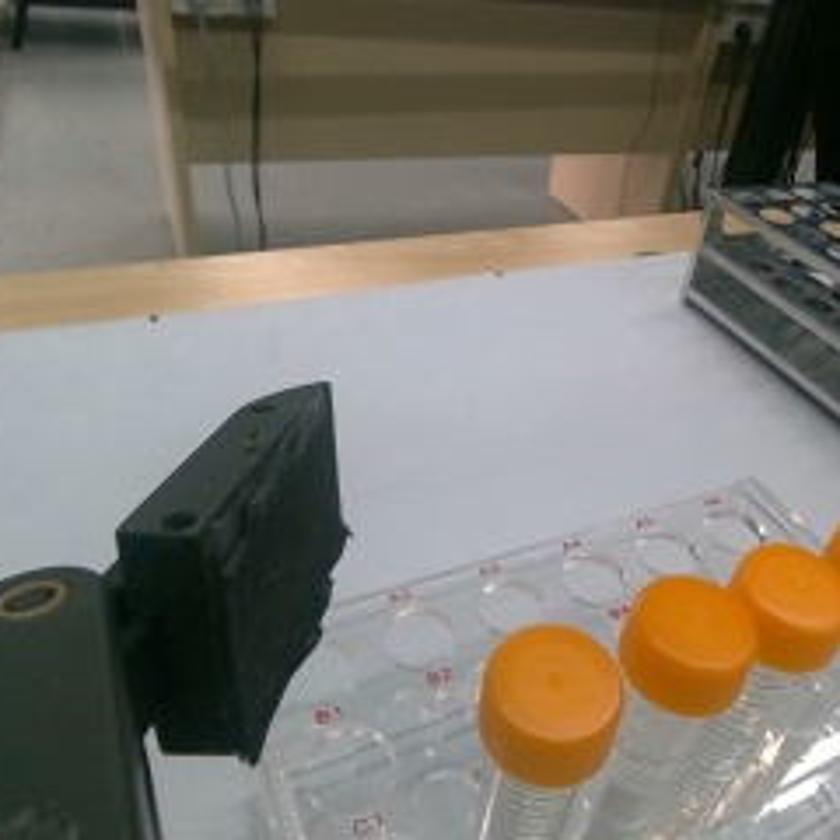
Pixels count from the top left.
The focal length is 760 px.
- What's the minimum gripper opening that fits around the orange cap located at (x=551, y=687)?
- Approximately 0.020m.
